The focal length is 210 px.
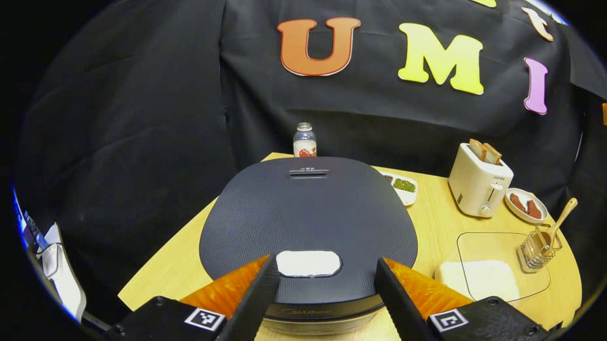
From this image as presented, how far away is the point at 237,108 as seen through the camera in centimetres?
83.0

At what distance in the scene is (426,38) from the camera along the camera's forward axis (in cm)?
50.4

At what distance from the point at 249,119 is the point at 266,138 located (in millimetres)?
121

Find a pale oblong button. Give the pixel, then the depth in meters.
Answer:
[307,263], 0.142 meters

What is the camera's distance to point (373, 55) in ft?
1.975

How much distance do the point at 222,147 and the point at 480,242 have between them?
0.963m

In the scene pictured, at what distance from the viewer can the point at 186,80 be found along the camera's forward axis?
62.6cm

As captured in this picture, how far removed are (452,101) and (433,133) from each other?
160 mm

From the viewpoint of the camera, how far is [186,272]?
0.971ft

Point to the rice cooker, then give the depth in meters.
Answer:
(309,227), 0.180 meters

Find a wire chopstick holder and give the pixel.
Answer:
(537, 251)

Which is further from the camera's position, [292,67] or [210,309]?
[292,67]

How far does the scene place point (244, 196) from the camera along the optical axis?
22.5cm

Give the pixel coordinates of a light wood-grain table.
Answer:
(433,221)

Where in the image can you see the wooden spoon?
(566, 211)

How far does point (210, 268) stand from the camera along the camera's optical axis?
0.141 metres

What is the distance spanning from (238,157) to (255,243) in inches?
31.84

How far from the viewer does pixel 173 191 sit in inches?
27.84

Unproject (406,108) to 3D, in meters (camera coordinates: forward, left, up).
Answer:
(0.637, -0.350, 0.254)

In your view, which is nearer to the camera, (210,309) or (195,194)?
(210,309)

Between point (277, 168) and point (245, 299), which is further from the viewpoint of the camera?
point (277, 168)

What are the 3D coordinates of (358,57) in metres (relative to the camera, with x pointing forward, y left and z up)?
(0.619, -0.176, 0.461)

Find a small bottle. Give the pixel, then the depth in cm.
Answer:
[304,140], 52.0 cm
